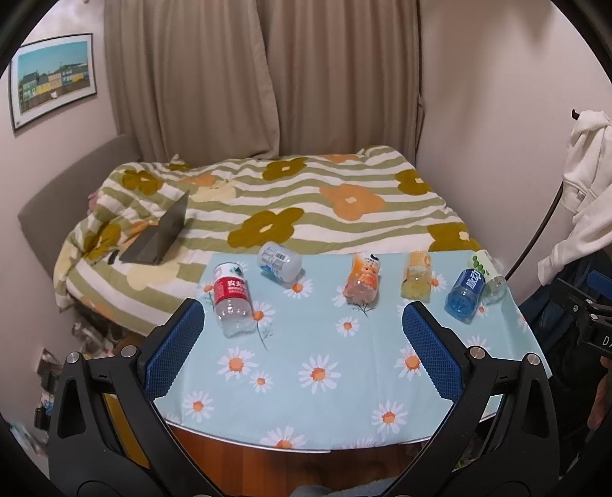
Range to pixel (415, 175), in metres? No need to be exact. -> 1.14 metres
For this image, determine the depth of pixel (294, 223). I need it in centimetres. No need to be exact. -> 87 centimetres
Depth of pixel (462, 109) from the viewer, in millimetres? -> 848 millimetres
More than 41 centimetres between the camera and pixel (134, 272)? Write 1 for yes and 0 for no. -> 1
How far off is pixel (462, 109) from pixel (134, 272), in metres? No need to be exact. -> 1.64 metres
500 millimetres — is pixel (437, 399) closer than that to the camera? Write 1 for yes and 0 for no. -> 1
